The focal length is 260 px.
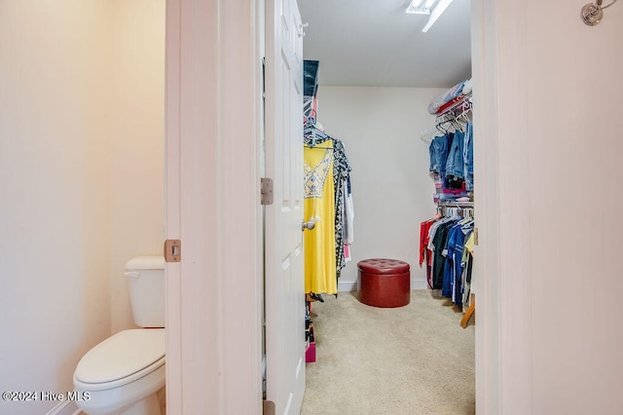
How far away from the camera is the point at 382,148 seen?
10.6 ft

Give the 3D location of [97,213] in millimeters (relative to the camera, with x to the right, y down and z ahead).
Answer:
(-1188, 35, 1450)

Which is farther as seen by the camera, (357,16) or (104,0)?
(357,16)

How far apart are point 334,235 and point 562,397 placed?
1.49 m

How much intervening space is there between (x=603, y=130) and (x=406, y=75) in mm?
2432

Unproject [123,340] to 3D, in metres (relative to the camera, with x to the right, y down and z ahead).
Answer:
(-0.85, 0.60, 1.18)

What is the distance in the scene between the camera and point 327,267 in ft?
6.76

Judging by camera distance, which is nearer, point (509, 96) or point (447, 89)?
point (509, 96)

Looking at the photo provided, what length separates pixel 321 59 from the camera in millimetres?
2541

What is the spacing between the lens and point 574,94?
81cm

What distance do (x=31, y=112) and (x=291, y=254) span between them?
4.08 ft

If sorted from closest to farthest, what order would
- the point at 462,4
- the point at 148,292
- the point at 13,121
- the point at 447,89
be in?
the point at 13,121, the point at 148,292, the point at 462,4, the point at 447,89

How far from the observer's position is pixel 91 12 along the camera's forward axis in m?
1.41

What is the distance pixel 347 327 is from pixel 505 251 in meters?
1.67

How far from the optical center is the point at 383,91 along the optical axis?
320 cm

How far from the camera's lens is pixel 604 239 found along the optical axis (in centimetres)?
79

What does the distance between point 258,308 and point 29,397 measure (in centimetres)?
113

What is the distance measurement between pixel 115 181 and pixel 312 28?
1.80m

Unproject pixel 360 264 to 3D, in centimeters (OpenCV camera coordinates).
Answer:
(53, 61, 282)

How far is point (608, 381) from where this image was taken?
796mm

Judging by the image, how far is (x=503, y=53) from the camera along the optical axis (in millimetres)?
820

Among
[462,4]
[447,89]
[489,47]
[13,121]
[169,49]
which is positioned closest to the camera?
[169,49]

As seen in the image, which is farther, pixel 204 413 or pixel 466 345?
pixel 466 345
